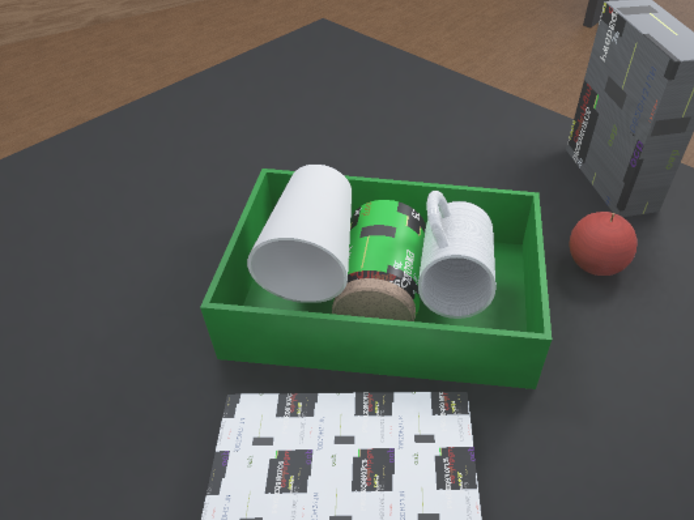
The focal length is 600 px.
<question>The mug at pixel (x=456, y=276) — depth? Give it in cm.</question>
<answer>59.4 centimetres</answer>
<question>The box at pixel (x=639, y=103) is less than 100 centimetres from camera, true? Yes or no?</question>
<answer>yes</answer>
<question>Give me the depth of point (x=276, y=465). Give it in cm.</question>
<answer>47.4 centimetres</answer>
